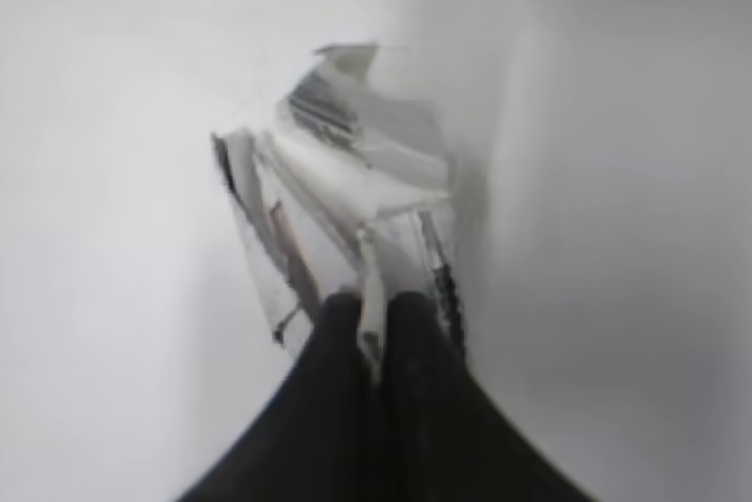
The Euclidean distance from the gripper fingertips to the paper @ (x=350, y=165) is 3.4 cm.
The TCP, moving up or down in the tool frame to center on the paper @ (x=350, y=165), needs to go 2.3 cm up.
